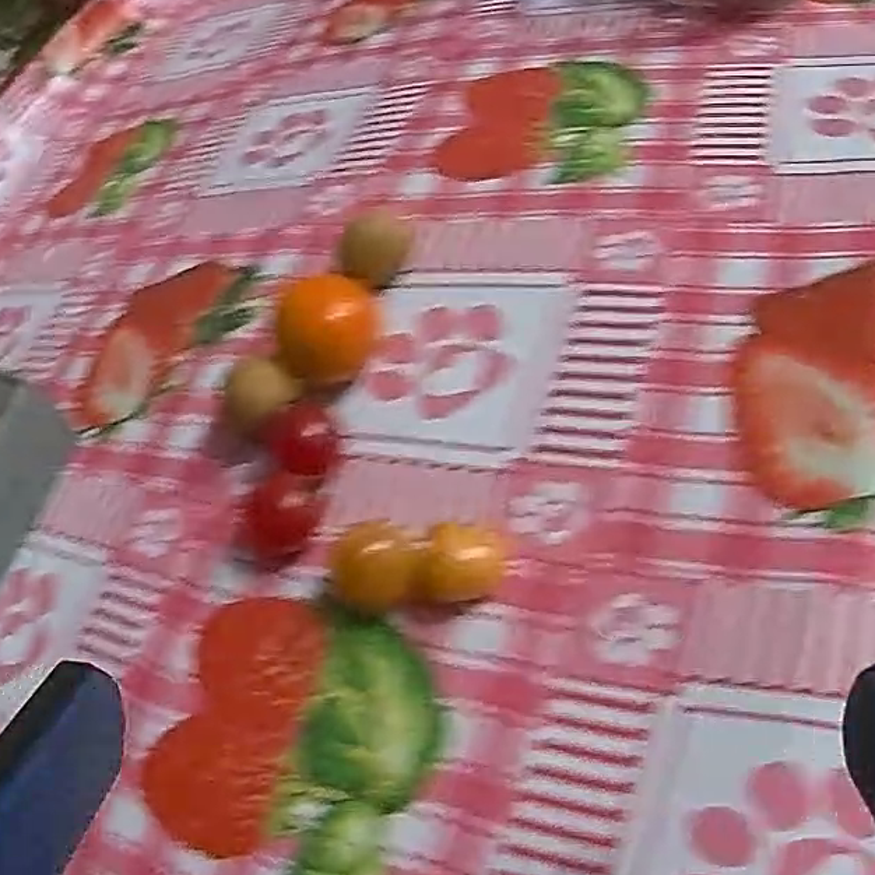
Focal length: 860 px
Measured across, the fruit at (327, 319) comes to 3.2 centimetres.
From the look of it, the fruit at (327, 319) is 25.7 centimetres from the camera.
From the look of it, the red tomato at (280, 520) is 23.4 centimetres from the camera.
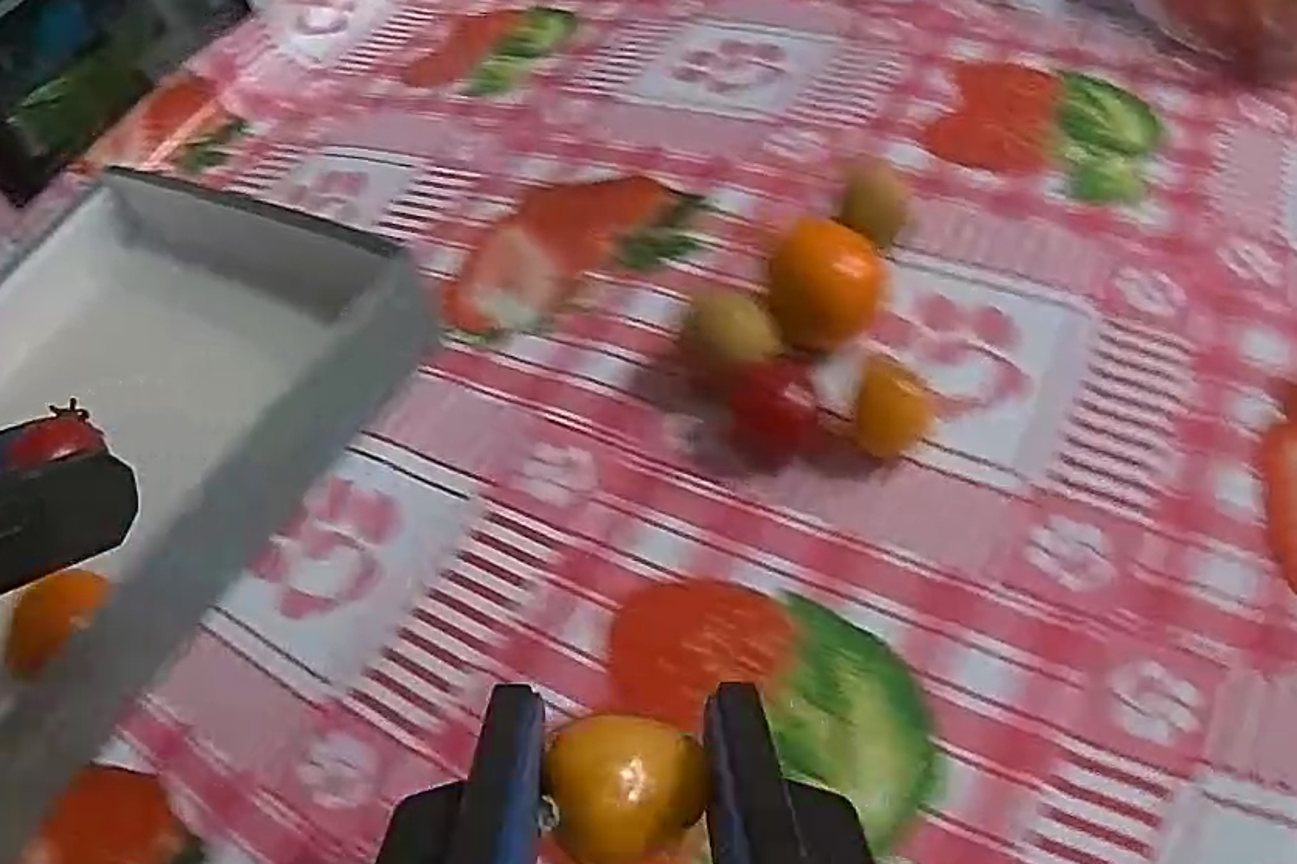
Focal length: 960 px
From the look of it, the fruit at (827, 272) is 23.6 centimetres from the camera.
From the look of it, the red cherry tomato at (775, 420) is 22.7 centimetres from the camera.
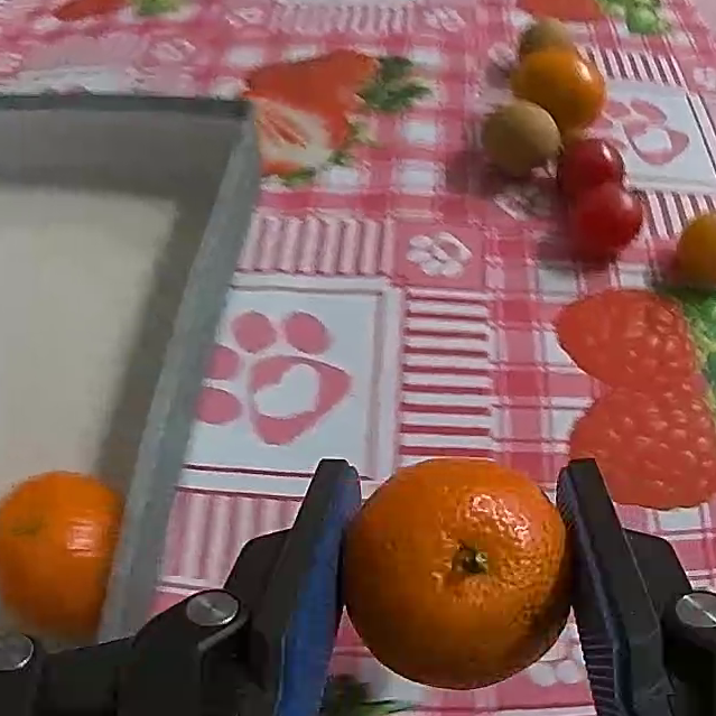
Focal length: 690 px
From the look of it, the orange at (454, 569) is 9.3 centimetres from the camera.
From the look of it, the small yellow fruit at (522, 139) is 23.7 centimetres from the camera.
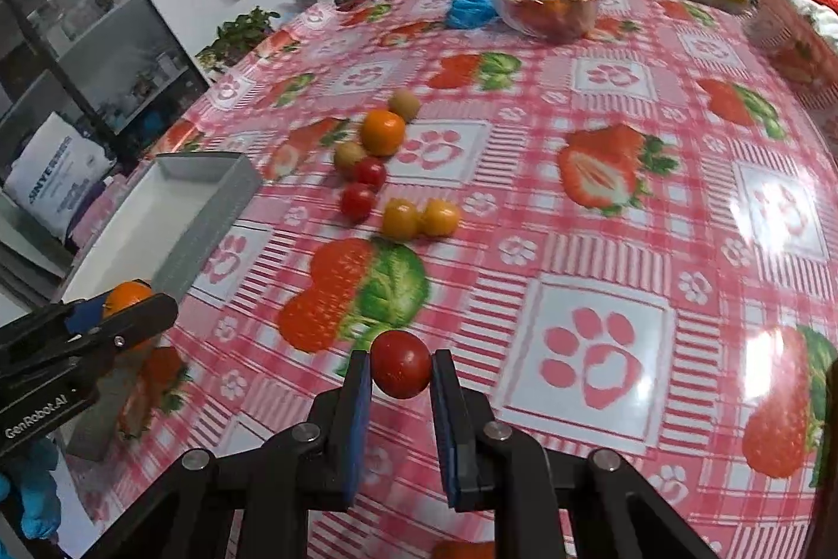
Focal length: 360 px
From the look of it, the orange at (382, 129) is 24.0 centimetres from the camera.
From the look of it, the yellow tomato at (402, 220) is 19.9 centimetres from the camera.
